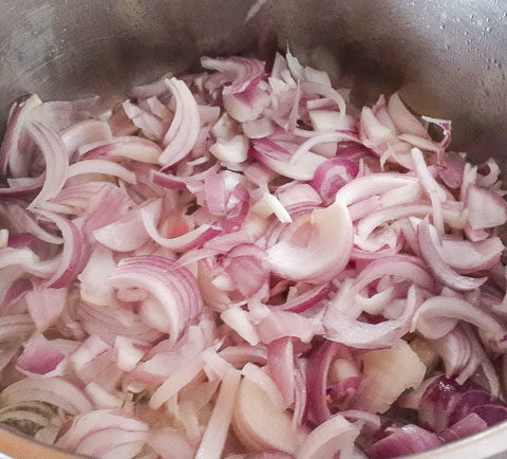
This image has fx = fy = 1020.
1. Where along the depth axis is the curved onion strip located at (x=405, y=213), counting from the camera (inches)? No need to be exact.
roughly 19 in
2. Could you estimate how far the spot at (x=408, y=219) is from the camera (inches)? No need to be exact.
roughly 18 in
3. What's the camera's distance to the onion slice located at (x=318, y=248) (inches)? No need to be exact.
roughly 18 in
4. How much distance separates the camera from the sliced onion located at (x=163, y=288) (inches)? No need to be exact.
roughly 17 in
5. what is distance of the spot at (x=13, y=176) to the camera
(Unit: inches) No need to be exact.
roughly 19 in
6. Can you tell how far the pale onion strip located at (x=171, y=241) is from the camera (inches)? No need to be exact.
roughly 18 in
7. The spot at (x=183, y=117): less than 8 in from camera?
no
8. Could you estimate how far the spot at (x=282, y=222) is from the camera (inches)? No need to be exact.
roughly 18 in
